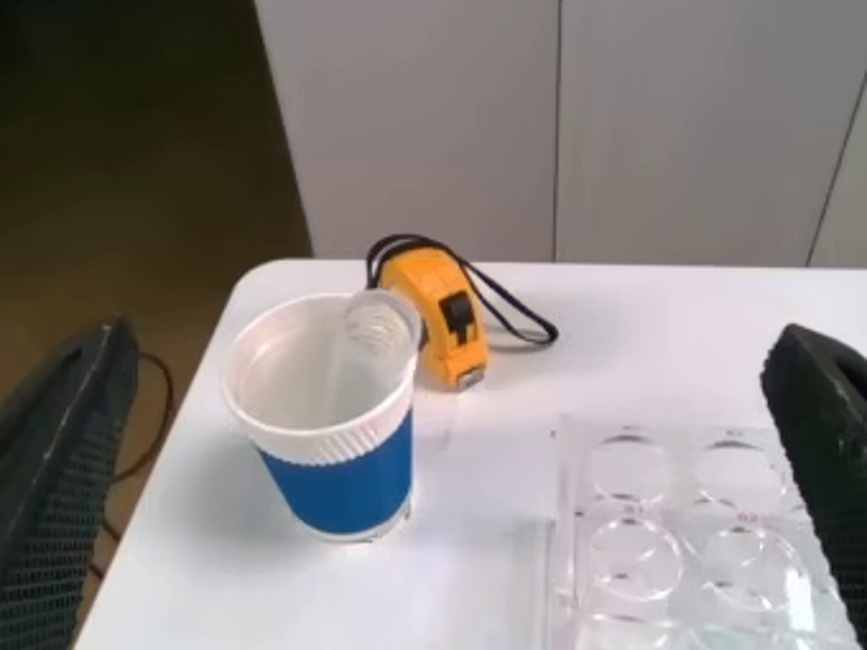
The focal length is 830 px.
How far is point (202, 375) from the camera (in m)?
0.456
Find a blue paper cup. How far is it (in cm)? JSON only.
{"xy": [325, 419], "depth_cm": 31.5}
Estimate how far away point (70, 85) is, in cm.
241.4
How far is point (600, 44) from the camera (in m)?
1.104
